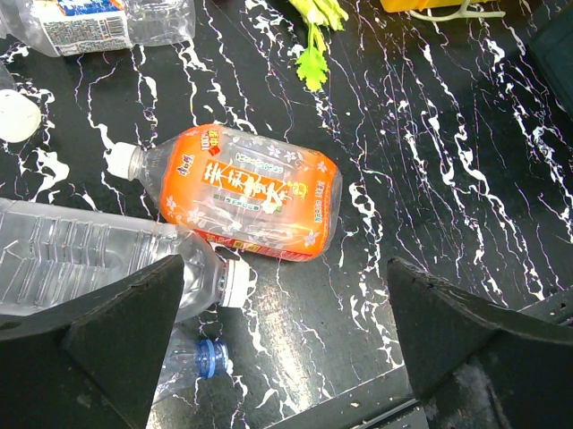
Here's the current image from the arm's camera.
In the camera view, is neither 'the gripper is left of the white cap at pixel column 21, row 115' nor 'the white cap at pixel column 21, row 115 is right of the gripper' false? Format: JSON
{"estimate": "no"}
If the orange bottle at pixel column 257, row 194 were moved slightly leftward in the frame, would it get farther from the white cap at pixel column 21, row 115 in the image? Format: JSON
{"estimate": "no"}
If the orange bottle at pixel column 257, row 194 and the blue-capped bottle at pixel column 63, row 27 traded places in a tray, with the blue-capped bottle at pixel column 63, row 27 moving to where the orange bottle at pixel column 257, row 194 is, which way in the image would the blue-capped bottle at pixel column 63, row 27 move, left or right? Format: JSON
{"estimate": "right"}
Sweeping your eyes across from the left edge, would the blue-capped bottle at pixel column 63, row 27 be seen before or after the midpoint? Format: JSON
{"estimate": "before"}
